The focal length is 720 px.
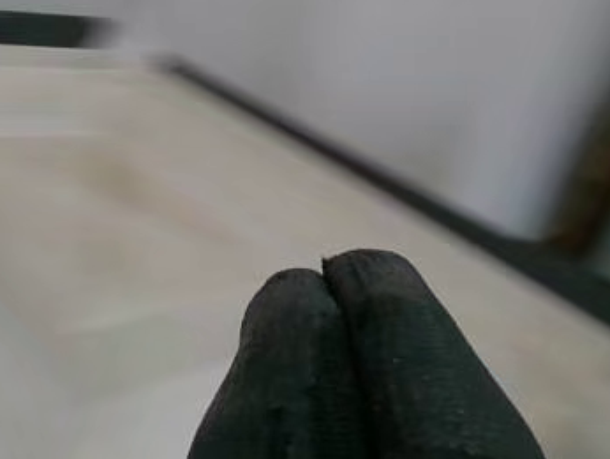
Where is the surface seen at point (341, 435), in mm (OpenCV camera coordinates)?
(3, 18, 65)

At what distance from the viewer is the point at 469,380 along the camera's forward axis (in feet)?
0.223

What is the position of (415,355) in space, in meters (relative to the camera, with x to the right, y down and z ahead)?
(0.011, 0.012, 0.069)

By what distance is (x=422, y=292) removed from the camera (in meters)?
0.081

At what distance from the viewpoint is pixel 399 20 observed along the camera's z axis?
0.833 m

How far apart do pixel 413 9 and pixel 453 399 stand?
81.5 cm

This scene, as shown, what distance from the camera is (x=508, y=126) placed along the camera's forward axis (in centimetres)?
83.2

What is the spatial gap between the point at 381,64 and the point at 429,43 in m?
0.060

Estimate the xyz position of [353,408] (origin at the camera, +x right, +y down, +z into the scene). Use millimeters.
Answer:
(5, 17, 68)

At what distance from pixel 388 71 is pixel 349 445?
822 mm

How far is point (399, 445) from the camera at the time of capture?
0.206 ft

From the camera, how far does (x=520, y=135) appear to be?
831 mm

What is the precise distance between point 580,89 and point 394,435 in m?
0.836

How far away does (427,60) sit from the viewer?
83.8cm

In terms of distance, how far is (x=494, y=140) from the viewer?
0.839m

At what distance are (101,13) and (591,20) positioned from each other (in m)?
0.563

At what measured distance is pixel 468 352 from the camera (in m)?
0.073
